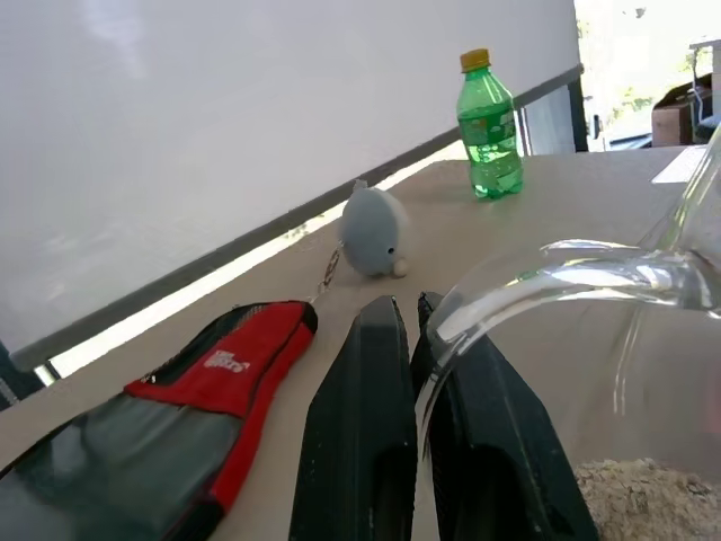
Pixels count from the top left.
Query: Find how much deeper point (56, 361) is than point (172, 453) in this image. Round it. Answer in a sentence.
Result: It's 31 cm deeper.
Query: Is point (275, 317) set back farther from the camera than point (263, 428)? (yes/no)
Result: Yes.
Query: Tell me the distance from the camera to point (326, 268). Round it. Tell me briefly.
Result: Close to 49 cm.
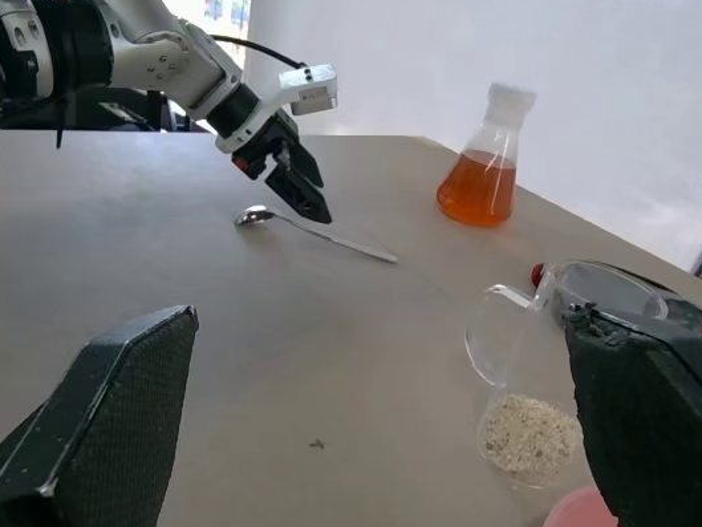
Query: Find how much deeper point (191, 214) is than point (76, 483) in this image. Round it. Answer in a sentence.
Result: It's 46 cm deeper.
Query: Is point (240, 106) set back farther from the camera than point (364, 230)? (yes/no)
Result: No.
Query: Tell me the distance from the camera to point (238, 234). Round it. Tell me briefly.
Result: Close to 50 cm.
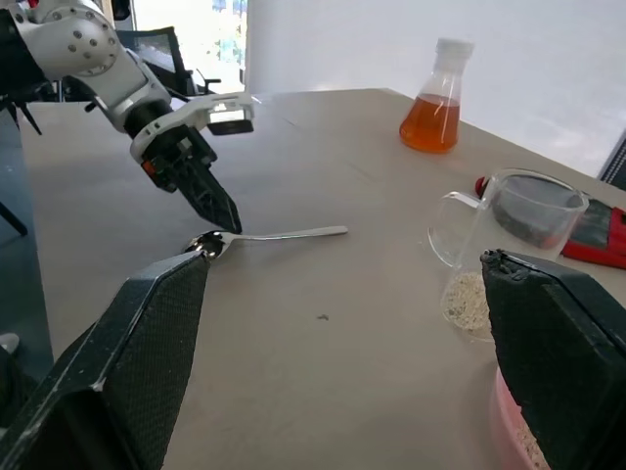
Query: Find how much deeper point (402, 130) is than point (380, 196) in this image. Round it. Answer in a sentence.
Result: It's 17 cm deeper.
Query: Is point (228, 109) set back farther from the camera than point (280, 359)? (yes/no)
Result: Yes.
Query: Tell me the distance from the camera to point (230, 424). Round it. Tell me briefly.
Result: Close to 22 cm.
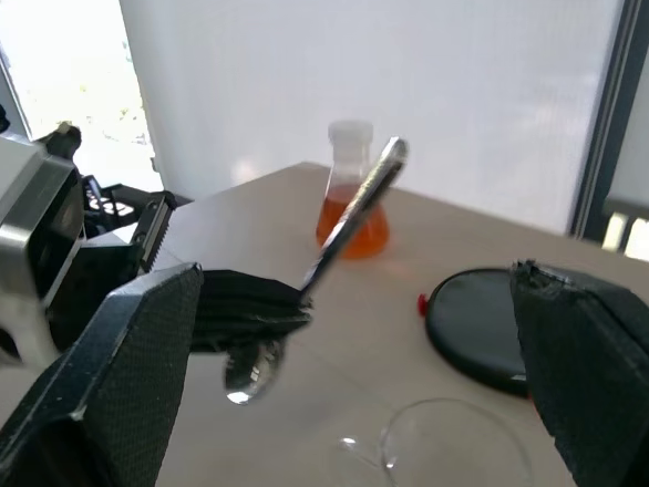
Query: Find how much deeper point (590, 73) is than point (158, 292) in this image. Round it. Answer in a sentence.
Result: It's 59 cm deeper.
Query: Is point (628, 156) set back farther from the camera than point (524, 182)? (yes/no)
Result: No.
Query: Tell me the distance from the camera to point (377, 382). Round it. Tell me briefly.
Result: Close to 39 cm.
